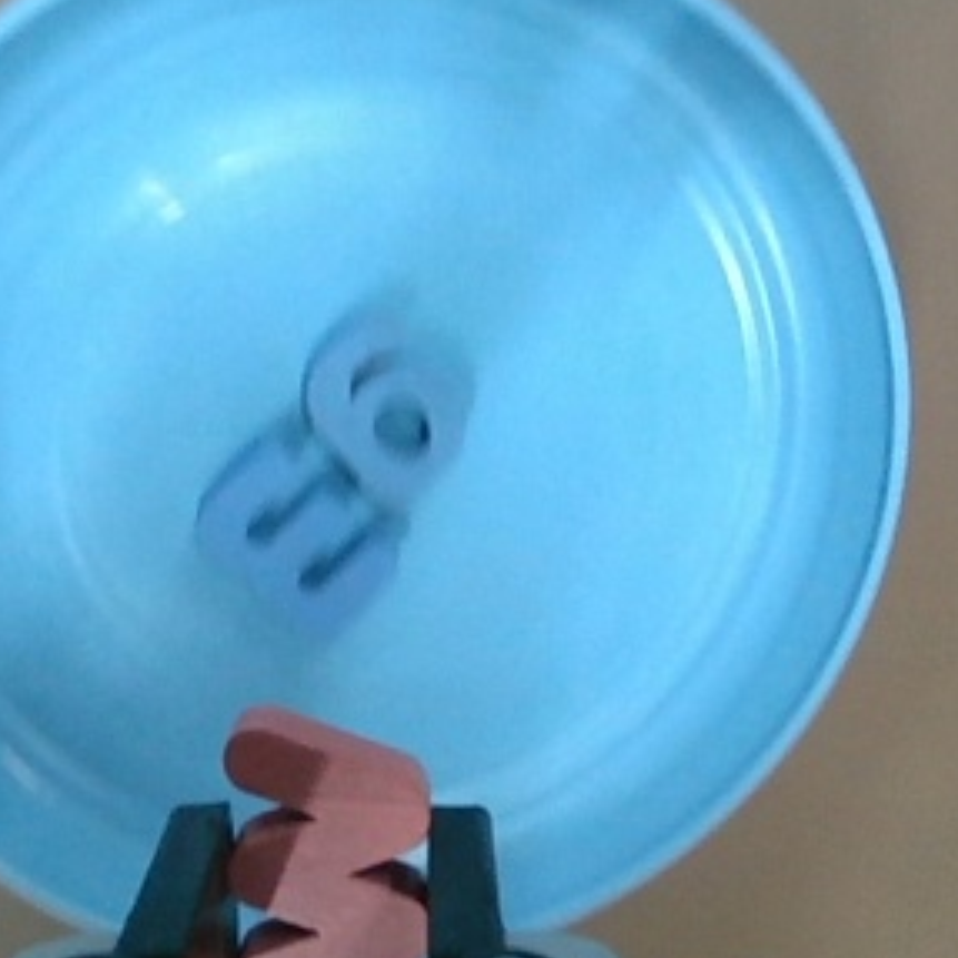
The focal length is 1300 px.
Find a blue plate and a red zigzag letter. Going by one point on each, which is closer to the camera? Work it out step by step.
Blue plate: pixel (308, 108), depth ≈ 22.6 cm
Red zigzag letter: pixel (315, 862), depth ≈ 14.7 cm
Comparison: 14.7 < 22.6
Closer: red zigzag letter
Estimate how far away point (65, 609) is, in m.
0.24
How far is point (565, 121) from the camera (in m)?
0.23
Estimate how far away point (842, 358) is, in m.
0.24
